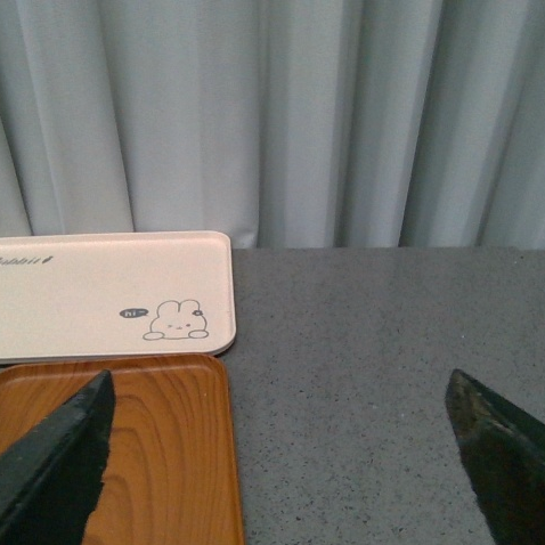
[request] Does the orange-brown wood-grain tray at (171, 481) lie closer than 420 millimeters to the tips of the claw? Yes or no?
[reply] Yes.
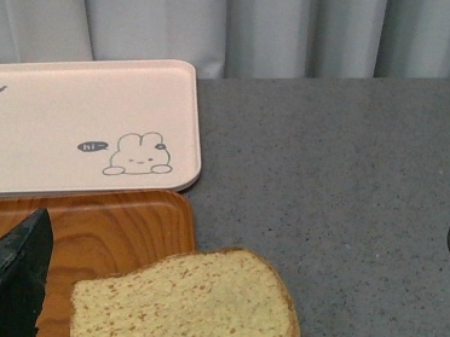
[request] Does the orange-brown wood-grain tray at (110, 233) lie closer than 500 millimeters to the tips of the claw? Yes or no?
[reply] Yes.
